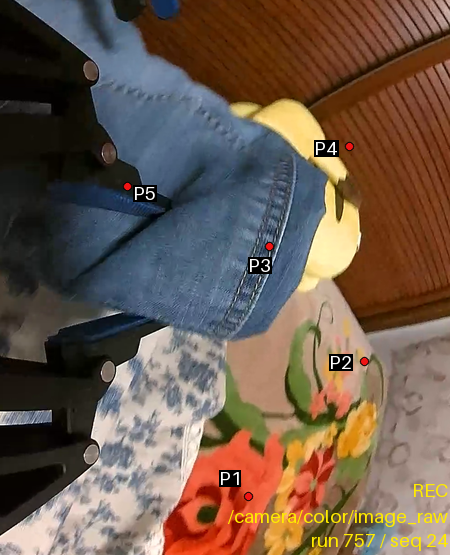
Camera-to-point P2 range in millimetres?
about 847 millimeters
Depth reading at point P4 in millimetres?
about 514 millimeters
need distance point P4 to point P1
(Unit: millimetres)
about 725 millimeters
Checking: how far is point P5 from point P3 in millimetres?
about 53 millimeters
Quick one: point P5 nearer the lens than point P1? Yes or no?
yes
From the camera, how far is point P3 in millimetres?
about 101 millimeters
